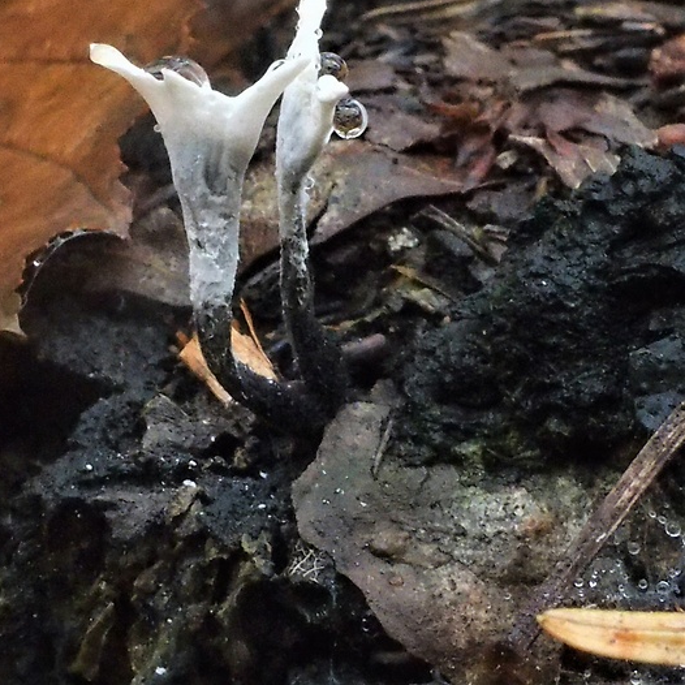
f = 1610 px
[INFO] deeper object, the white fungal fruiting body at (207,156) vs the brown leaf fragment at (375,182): the brown leaf fragment
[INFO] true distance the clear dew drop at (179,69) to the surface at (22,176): 2.5 centimetres
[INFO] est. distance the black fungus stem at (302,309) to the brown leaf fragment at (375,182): 2.0 centimetres
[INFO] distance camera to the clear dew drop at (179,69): 10.8 centimetres
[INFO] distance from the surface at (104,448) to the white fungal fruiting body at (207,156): 2.6 centimetres
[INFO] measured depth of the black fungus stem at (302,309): 11.4 centimetres
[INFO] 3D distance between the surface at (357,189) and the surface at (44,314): 2.7 centimetres
